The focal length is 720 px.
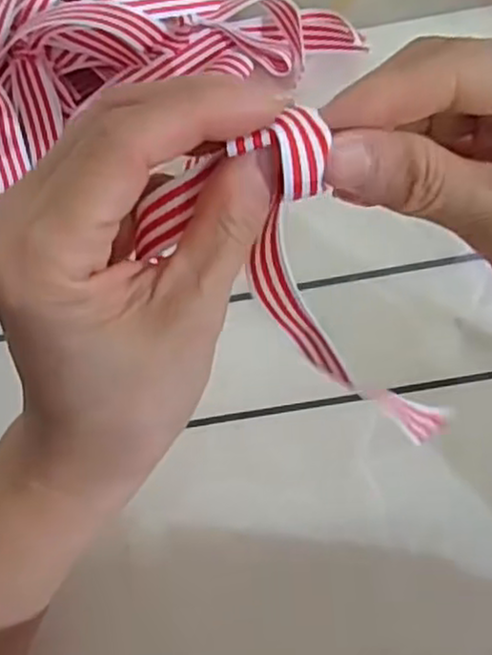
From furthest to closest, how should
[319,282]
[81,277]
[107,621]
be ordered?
[319,282]
[107,621]
[81,277]

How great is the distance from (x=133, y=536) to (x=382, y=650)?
4.08 inches

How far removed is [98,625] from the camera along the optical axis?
273 millimetres

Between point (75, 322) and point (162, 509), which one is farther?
point (162, 509)

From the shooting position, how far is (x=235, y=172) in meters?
0.180

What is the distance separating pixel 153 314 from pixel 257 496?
0.427 feet

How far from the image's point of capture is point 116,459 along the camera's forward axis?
0.640 ft

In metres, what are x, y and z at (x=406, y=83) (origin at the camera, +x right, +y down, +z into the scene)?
(0.039, -0.060, 0.181)

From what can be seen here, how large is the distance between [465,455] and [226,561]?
0.335 feet

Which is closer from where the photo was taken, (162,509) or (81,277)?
(81,277)

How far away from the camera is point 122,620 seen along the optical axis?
0.274 metres

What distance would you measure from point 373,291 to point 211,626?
151 mm

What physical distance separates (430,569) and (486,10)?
9.90 inches

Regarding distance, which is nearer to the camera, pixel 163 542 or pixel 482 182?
pixel 482 182

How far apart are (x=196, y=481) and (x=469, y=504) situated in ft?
0.346

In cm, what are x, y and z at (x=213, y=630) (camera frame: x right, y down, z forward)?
(-1.3, 11.6, 27.6)

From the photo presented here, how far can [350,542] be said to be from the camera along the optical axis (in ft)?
0.929

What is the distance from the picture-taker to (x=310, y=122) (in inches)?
7.02

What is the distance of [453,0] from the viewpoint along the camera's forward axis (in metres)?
0.346

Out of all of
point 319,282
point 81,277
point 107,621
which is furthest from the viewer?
point 319,282

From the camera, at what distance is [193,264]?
18.3cm

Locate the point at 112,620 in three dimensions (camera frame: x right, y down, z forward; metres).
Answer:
(-0.052, 0.112, 0.274)

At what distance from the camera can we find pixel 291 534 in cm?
28.4
